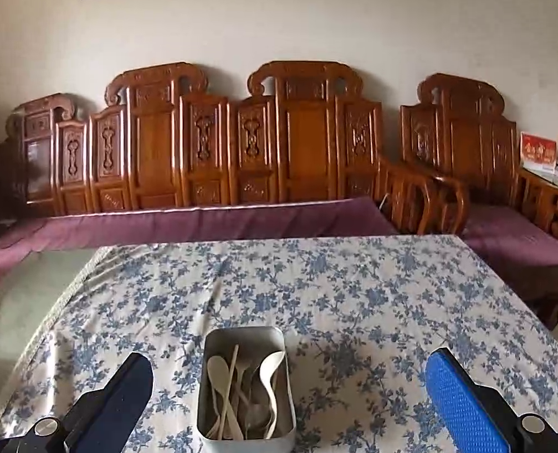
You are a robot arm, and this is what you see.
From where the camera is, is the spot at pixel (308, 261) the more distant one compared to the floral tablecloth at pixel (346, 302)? yep
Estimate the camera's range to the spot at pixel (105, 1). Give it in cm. ~128.6 cm
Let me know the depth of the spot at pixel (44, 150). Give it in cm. ~148.4 cm
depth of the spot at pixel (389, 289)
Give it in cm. ~70.6 cm
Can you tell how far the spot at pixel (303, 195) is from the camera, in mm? ~1549 mm
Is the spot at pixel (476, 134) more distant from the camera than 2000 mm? nope
